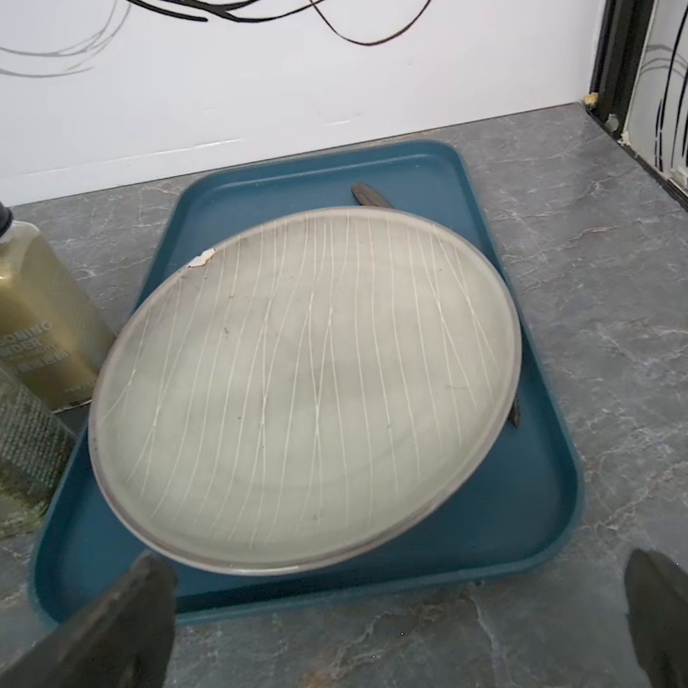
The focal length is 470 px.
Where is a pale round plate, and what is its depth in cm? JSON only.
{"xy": [305, 392], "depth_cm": 22.8}
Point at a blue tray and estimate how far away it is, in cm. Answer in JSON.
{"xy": [505, 523], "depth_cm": 18.5}
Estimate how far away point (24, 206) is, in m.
0.409
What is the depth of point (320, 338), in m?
0.251
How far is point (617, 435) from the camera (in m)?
0.210
